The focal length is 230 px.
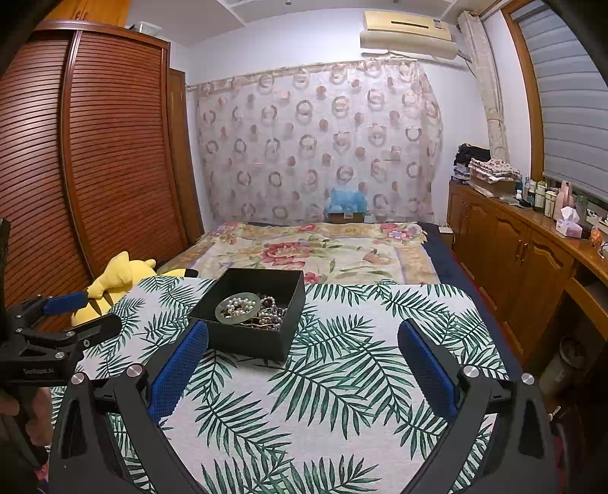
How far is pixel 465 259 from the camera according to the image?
1579 mm

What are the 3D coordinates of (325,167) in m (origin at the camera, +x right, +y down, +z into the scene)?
(0.207, -0.799, 1.991)

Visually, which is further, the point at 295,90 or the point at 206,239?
the point at 295,90

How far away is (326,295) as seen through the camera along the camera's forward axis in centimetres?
38.1

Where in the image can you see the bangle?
[238,305]

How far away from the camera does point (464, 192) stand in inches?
60.38

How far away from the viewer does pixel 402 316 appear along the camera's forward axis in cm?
31.3

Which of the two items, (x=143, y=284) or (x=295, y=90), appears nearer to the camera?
(x=143, y=284)

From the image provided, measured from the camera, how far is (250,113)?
6.070 feet

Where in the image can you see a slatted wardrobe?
(76, 170)

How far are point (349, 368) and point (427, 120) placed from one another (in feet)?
7.03

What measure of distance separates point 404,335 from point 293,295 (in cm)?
20.5

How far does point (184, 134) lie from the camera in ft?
6.27

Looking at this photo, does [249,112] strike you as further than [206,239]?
Yes

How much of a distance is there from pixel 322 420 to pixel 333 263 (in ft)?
2.95

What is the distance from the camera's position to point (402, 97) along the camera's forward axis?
1550mm

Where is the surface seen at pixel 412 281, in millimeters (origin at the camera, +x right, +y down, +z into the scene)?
(443, 100, 871)

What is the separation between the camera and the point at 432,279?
0.86 metres

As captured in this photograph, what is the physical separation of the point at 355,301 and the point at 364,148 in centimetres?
186.5
